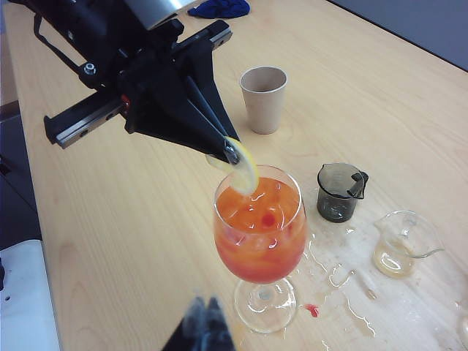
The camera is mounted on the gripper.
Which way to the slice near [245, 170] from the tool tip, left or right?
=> Right
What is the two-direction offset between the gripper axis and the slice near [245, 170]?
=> 0.4 inches right, 1.7 inches down
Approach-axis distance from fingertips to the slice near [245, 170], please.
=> 5.8 inches
